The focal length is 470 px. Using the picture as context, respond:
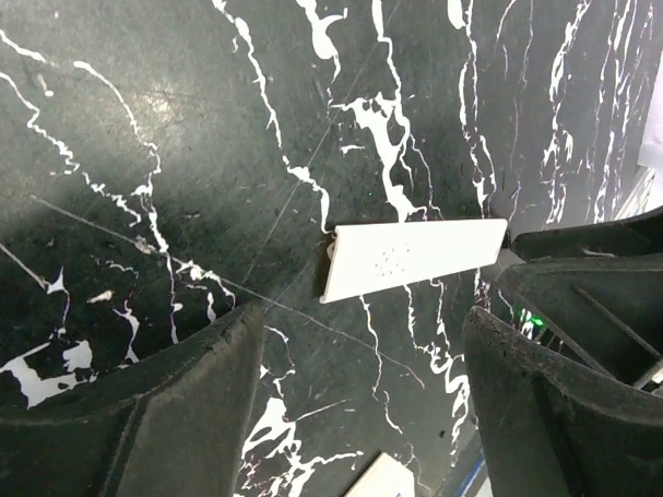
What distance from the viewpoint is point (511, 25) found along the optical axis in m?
0.210

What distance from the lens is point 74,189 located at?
0.340ft

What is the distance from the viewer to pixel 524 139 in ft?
0.863

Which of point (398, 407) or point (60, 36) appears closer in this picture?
point (60, 36)

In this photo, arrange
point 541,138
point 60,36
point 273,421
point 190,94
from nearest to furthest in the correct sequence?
point 60,36 → point 190,94 → point 273,421 → point 541,138

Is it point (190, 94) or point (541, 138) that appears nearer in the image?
point (190, 94)

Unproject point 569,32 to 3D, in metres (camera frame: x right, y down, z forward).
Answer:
(0.136, -0.124, 0.259)

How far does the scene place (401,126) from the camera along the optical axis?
17.6 cm

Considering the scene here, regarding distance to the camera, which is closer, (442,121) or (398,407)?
(442,121)

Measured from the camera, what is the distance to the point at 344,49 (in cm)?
14.4

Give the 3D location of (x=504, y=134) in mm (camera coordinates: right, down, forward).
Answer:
(91, -59, 241)

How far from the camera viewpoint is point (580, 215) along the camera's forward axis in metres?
0.410

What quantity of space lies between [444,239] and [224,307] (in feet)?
0.404

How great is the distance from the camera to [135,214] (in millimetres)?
115

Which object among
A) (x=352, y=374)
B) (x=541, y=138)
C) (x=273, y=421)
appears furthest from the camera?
(x=541, y=138)

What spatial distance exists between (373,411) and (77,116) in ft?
0.623

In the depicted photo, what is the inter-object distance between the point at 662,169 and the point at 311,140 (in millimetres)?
614

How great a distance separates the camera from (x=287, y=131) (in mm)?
139

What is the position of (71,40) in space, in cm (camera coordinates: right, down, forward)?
(-4.9, -4.0, 9.4)

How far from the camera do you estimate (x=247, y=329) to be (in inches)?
5.30

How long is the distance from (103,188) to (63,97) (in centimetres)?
2.0

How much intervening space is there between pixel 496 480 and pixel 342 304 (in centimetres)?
9.2

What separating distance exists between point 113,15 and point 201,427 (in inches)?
3.34
